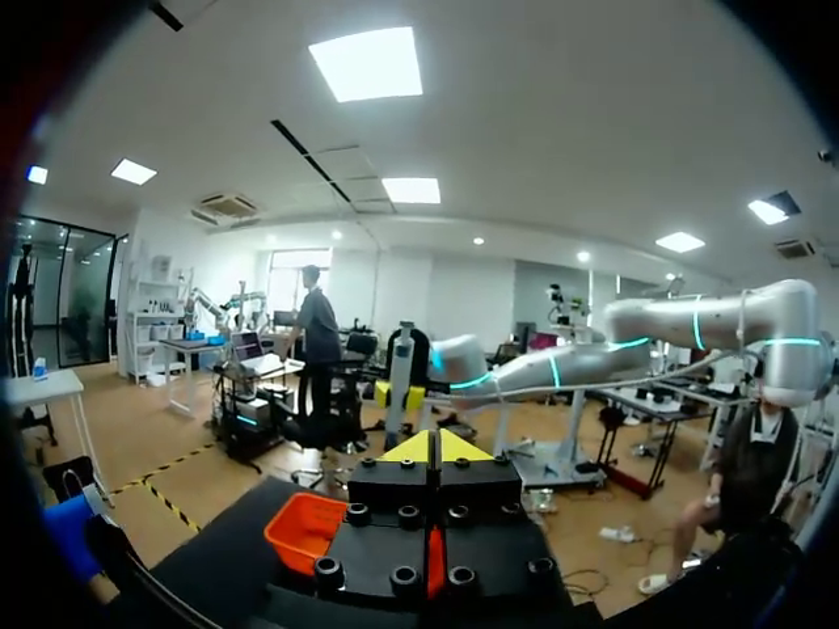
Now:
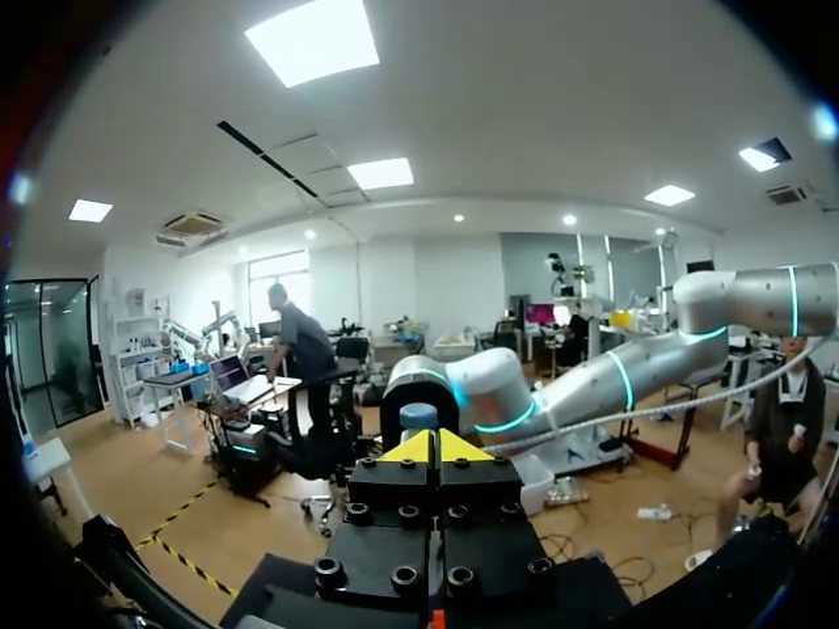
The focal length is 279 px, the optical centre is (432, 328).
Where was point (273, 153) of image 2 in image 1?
[316, 156]
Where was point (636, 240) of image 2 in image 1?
[646, 283]
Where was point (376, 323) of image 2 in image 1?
[386, 328]
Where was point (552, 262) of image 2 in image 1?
[553, 292]
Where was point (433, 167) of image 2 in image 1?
[458, 190]
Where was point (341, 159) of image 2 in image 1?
[377, 171]
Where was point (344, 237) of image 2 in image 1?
[367, 243]
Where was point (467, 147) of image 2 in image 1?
[492, 177]
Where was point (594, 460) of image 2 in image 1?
[567, 479]
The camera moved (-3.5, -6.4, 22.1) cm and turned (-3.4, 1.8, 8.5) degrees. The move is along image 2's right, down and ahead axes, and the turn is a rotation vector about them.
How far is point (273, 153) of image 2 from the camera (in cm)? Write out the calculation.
Match in image 1: (316, 156)
Lens distortion: too large to triangulate
Estimated depth ≈ 170.6 cm
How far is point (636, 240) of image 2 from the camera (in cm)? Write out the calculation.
Match in image 1: (646, 283)
Lens distortion: too large to triangulate
Estimated depth ≈ 478.3 cm
